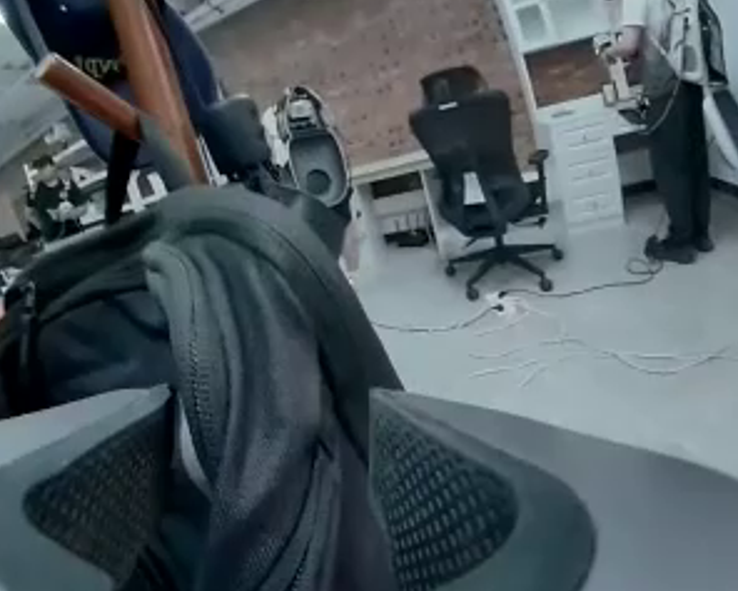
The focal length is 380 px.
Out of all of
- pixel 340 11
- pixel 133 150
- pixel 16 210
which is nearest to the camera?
pixel 133 150

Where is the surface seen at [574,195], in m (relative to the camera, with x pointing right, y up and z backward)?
(1.375, 0.595, -2.389)

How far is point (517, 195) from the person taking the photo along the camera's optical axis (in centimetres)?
183.7

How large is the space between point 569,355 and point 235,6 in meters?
3.499

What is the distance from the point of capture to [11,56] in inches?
80.32

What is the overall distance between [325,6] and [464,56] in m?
1.269

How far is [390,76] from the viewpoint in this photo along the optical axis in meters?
2.813

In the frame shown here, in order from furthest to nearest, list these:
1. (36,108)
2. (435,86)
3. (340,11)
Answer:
(36,108) > (340,11) > (435,86)

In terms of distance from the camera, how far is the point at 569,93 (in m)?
2.541

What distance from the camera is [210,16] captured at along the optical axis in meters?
2.548

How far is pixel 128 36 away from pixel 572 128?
2650mm

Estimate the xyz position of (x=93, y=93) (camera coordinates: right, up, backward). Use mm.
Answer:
(-143, 104, -143)

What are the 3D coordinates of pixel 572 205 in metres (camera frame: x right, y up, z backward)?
(1.365, 0.537, -2.422)

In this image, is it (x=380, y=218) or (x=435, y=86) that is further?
(x=380, y=218)

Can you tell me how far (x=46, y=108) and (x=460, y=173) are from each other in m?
4.975

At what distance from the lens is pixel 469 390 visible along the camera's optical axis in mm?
1494

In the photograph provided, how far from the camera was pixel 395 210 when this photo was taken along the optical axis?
319.4cm

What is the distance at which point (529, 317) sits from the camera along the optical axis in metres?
1.815

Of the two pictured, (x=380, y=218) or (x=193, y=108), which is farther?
(x=380, y=218)

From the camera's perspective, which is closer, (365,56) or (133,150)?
(133,150)

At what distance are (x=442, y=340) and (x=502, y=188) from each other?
790 millimetres

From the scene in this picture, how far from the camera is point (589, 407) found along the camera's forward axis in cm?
125.5

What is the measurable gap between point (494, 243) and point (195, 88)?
2.440 m
